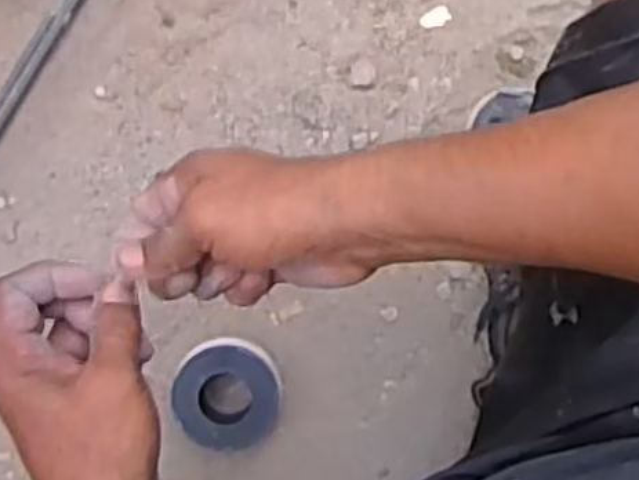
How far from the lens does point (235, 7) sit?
2.568ft

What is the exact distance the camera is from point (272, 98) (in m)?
0.784

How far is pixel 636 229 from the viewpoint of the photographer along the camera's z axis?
15.44 inches

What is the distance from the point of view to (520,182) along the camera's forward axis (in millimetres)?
415

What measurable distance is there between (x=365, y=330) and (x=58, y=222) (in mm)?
263

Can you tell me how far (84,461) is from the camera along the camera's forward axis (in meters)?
0.452

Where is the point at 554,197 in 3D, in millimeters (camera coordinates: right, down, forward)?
(100, -18, 408)

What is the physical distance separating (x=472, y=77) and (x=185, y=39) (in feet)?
0.767

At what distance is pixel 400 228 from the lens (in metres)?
0.446

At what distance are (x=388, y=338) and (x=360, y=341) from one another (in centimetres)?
2.3

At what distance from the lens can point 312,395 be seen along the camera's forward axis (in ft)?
2.641

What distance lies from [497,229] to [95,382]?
7.94 inches

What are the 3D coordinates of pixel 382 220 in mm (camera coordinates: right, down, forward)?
(29, -9, 445)

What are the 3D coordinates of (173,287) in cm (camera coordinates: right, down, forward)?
(-7.5, 2.5, 50.6)

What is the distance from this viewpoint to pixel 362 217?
445 millimetres

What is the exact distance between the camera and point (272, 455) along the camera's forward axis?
31.73 inches
